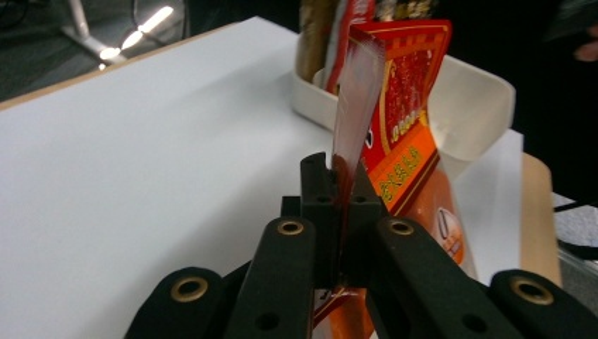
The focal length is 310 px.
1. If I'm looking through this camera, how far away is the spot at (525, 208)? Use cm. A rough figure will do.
37 cm.
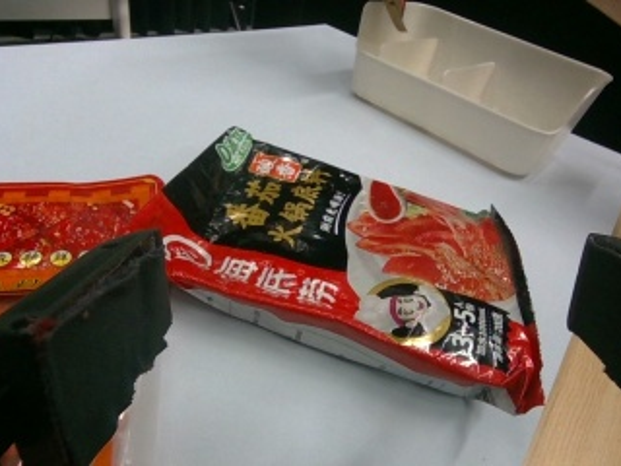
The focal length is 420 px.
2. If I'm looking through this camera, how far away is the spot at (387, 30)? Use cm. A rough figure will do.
46 cm.
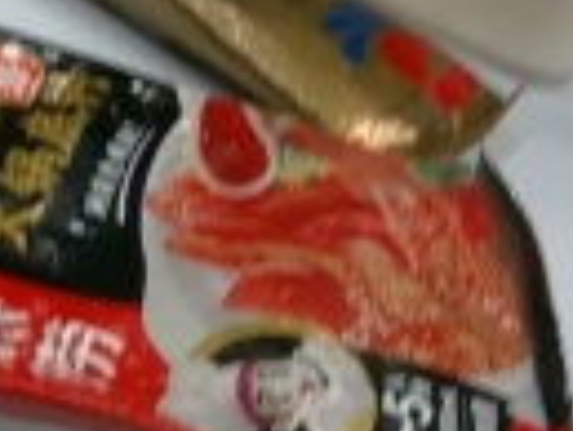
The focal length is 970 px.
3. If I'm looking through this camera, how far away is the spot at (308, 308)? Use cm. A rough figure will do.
21 cm.
